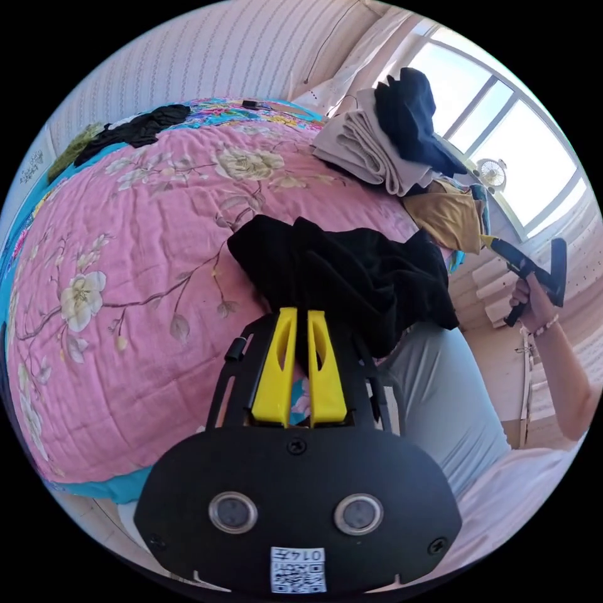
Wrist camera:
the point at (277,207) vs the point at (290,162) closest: the point at (277,207)
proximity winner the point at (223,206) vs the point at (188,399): the point at (188,399)
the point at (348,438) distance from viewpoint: 0.048 metres
